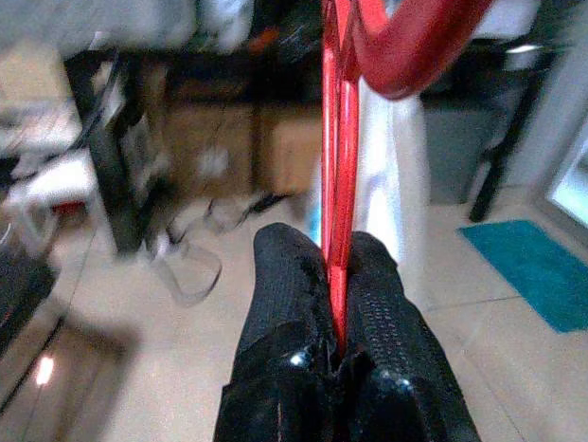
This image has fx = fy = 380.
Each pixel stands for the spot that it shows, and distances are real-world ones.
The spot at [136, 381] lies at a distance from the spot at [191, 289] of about 30 cm.
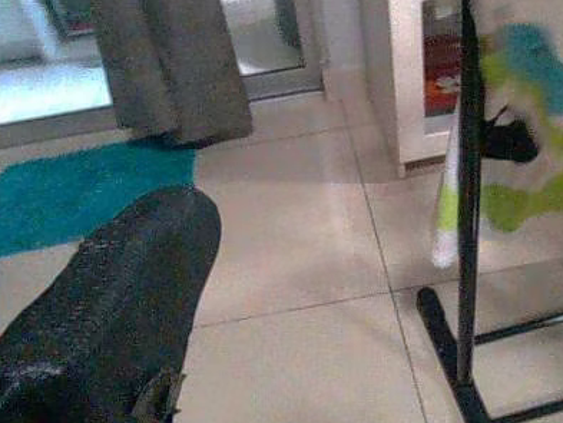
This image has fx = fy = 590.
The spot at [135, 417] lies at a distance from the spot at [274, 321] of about 102 cm.
